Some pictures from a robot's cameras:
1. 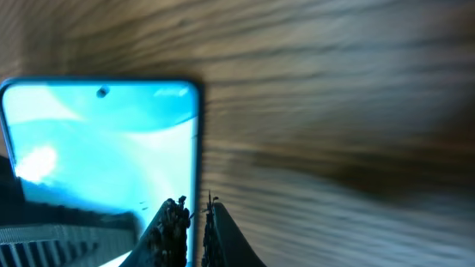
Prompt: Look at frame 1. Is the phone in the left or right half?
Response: left

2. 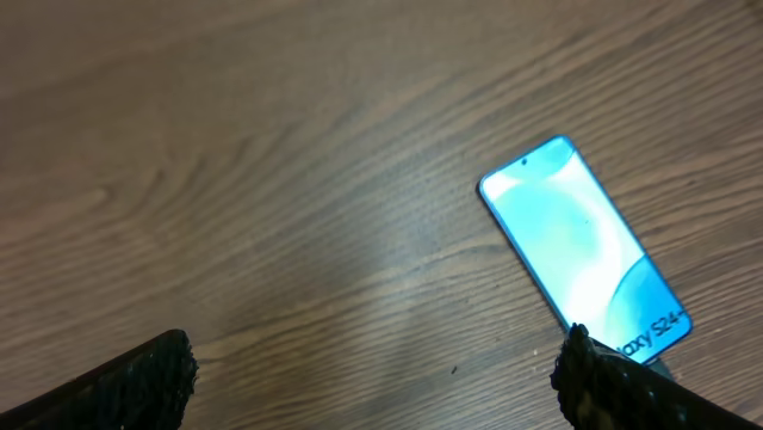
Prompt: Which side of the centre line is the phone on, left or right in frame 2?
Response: right

